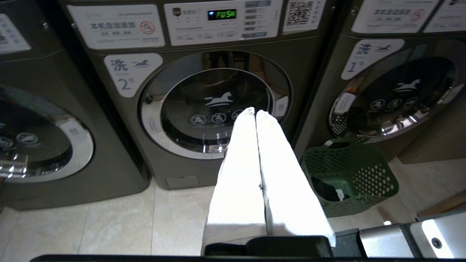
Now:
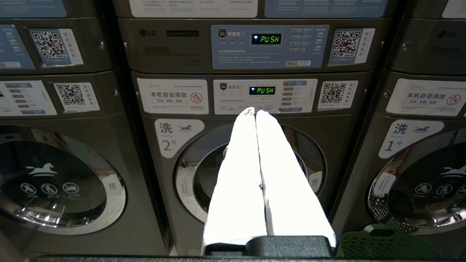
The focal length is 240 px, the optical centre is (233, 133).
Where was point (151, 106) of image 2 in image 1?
[95, 41]
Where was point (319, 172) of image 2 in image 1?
[285, 97]
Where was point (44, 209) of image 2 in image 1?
[5, 161]
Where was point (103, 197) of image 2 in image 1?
[67, 143]
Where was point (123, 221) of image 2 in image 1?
[97, 162]
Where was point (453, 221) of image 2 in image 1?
[397, 129]
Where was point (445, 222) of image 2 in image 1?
[390, 130]
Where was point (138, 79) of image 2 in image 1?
[69, 7]
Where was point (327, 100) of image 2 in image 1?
[293, 22]
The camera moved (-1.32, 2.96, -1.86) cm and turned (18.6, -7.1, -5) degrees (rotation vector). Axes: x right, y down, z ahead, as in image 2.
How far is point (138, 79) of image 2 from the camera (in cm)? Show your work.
Match in image 1: (69, 7)
Lens distortion: small
Corrected for the turn = (69, 7) rotated by (-18.6, 7.1, 5) degrees = (130, 89)
Shift in y = 89 - 79 = 10 px
Pixels from centre = 89 - 133 = -44 px
Depth = (focal length * move down - pixels from centre * move ahead) / shift = (240 * 2.96 - (-44) * (-1.86)) / 10 = (710.4 - 81.84) / 10 = 628.56 / 10 = 62.9 cm
